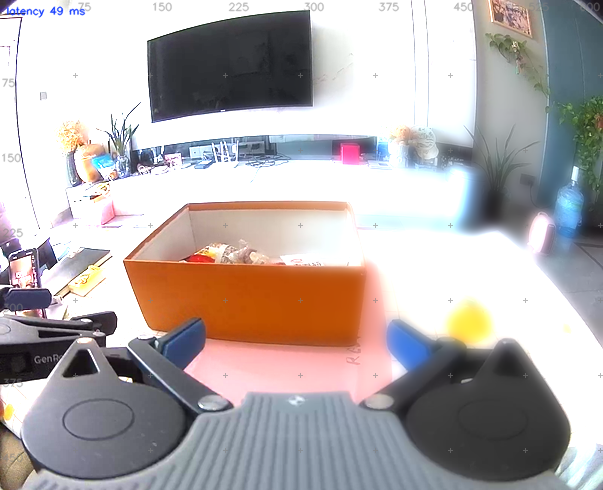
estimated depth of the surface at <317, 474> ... 4 cm.
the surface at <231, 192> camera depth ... 180 cm.
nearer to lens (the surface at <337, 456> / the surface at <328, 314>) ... The surface at <337, 456>.
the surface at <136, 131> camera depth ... 187 cm.
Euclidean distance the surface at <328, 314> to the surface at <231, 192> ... 164 cm.
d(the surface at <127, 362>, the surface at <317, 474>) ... 7 cm.
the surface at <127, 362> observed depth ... 7 cm.
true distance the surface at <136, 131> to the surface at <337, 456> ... 248 cm.
